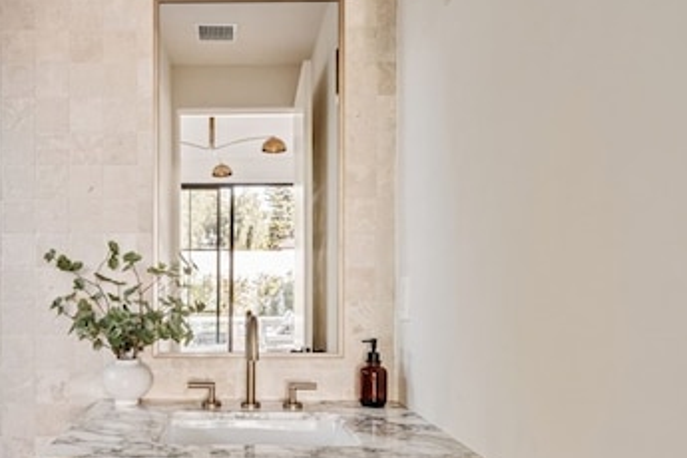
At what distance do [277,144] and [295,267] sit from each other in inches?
14.0

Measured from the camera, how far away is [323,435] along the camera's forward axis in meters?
1.57

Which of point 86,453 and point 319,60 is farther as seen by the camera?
point 319,60

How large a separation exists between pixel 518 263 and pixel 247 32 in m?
1.14

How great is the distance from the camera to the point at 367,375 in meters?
1.70

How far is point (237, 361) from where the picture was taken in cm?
175

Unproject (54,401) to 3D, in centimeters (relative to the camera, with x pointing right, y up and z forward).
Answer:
(-82, -49, 164)

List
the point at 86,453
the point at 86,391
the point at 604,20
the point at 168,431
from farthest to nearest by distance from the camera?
the point at 86,391, the point at 168,431, the point at 86,453, the point at 604,20

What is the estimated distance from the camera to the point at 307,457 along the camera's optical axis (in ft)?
3.69

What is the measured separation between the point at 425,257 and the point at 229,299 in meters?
0.57

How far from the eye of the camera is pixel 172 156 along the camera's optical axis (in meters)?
1.77

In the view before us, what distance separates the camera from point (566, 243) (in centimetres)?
90

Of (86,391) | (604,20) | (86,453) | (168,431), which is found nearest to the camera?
(604,20)

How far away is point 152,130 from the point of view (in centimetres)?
176

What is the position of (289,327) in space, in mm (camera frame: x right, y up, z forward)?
(-157, -283, 1783)

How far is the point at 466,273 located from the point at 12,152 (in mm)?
1277

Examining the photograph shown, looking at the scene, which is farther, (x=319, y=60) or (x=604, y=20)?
(x=319, y=60)

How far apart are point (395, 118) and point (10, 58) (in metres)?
1.11

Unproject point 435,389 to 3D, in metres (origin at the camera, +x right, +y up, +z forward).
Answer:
(0.20, -0.37, 1.46)

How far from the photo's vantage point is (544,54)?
0.99m

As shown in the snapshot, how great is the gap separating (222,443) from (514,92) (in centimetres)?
102

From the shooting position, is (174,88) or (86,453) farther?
(174,88)

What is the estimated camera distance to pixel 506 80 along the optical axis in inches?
43.7
